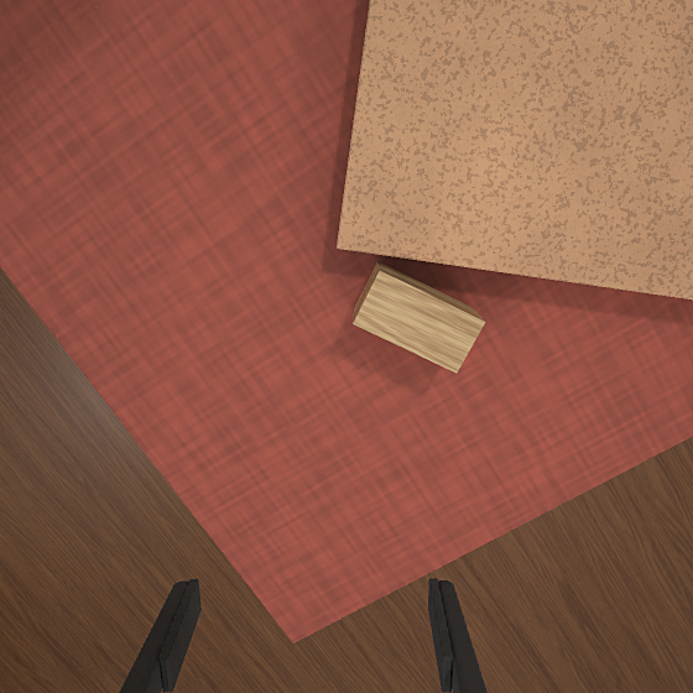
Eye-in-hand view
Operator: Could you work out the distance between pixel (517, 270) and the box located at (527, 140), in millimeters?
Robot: Looks like 61mm.
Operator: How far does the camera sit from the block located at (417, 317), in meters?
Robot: That's 0.287m.
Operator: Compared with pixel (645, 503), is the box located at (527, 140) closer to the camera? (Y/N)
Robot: Y
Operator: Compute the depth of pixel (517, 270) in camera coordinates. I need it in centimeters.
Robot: It's roughly 29.1cm from the lens.
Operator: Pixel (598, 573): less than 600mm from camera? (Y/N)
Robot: N
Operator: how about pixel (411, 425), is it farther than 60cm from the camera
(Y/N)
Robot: N
